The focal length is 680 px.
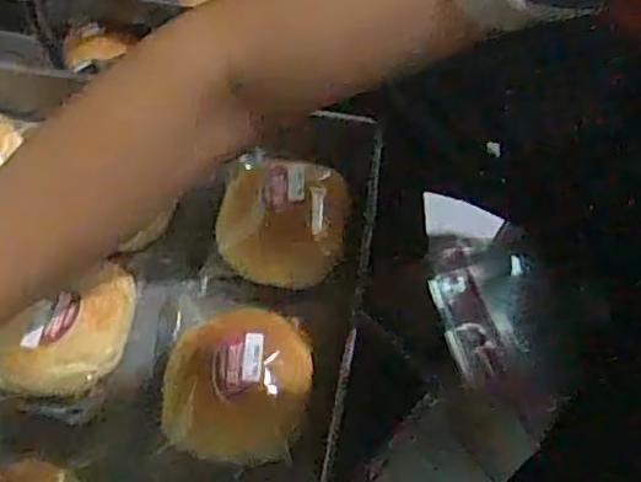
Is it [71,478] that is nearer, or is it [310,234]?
[71,478]

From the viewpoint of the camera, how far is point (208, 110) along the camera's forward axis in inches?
12.33

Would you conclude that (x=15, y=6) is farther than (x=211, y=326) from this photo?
Yes

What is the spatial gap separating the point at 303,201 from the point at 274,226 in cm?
2.7

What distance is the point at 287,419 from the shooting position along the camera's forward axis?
0.44 meters

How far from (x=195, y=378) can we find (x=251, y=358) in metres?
0.04

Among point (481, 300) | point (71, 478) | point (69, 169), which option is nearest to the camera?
point (69, 169)

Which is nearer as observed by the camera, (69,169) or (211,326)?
(69,169)

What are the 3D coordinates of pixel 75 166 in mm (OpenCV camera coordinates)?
(-115, -35, 322)

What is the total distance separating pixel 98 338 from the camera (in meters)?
0.44

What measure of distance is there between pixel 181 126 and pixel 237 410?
0.648 feet

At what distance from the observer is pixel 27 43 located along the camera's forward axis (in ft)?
3.08

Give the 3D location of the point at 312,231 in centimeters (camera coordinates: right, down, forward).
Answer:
(-0.5, -0.6, 46.5)

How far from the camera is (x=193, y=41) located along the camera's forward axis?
30.1 cm

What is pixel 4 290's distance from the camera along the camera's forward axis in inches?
13.16

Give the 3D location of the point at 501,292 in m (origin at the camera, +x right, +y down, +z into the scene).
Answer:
(0.158, 0.044, 0.595)

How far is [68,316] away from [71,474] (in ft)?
0.31

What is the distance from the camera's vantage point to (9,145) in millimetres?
509

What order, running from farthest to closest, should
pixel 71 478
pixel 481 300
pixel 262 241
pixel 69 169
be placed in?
pixel 481 300 > pixel 262 241 > pixel 71 478 > pixel 69 169

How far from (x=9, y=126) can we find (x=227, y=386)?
0.27 metres

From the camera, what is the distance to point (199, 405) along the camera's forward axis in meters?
0.43

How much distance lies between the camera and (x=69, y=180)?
32.4 centimetres

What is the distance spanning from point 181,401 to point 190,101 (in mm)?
204
